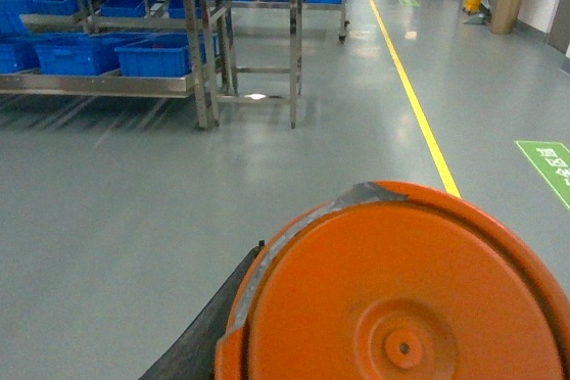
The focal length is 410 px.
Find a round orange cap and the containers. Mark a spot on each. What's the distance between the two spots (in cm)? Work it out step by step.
Round orange cap: pixel (409, 312), depth: about 7.6 cm
Containers: pixel (158, 55), depth: about 214.0 cm
Gap in the image plane: about 97.9 cm
Depth gap = 214.0 - 7.6 = 206.4 cm
Straight-line distance = sqrt(gap in the image plane^2 + depth gap^2) = sqrt(97.9^2 + 206.4^2) = 228.4 cm
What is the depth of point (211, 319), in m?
0.077
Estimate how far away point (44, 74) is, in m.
2.239
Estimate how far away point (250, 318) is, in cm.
7.6
